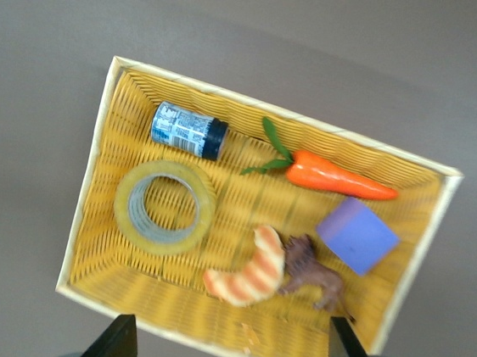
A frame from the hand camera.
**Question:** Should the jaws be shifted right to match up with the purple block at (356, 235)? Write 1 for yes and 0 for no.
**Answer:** 1

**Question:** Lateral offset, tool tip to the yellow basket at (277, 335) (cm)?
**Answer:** right: 3.9cm

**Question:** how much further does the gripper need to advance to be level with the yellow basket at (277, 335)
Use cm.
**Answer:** roughly 25.0cm

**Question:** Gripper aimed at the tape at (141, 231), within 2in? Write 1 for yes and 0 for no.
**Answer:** 0

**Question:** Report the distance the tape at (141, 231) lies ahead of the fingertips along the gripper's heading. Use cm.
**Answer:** roughly 22.6cm

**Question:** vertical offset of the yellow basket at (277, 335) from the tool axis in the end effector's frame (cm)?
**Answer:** down: 14.1cm

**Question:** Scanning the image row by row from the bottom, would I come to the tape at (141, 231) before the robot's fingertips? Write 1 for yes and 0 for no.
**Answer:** 0

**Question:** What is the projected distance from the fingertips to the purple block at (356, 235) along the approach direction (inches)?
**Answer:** roughly 8.0in

